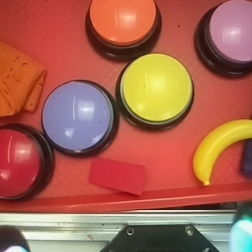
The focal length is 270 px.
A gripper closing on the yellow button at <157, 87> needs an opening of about 7.8 centimetres.
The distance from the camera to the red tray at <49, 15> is 32.4 centimetres.
